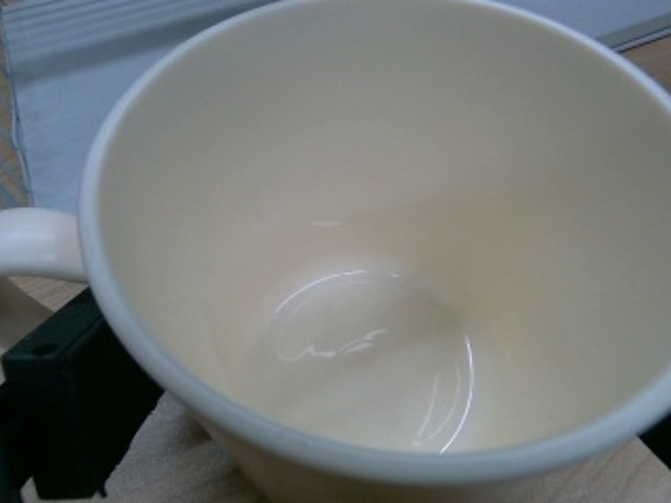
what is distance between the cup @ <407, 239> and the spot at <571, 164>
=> roughly 5.1 centimeters
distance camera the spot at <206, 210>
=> 9.5 centimeters or so.
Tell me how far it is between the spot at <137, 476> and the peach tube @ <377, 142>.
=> I can't find the peach tube in this picture.
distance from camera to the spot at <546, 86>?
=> Depth: 8.9 centimeters.
